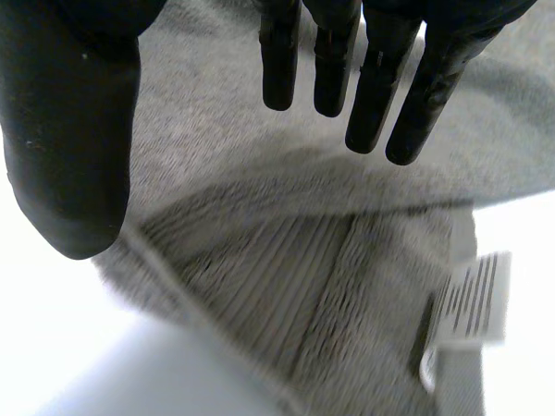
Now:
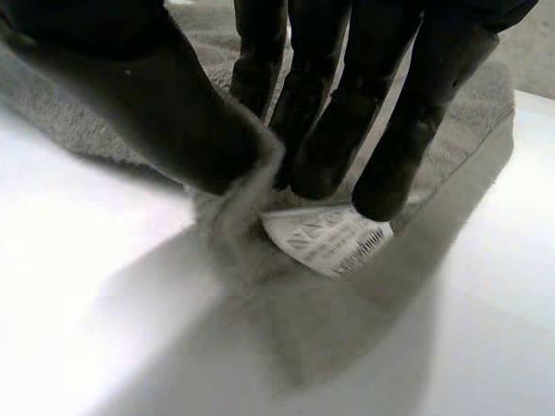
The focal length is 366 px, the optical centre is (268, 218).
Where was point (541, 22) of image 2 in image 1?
out of view
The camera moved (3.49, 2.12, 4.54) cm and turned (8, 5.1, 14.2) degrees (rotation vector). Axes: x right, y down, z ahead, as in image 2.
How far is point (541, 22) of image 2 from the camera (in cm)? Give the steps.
Match in image 1: out of view, so can't triangulate
Depth ≈ 49.2 cm
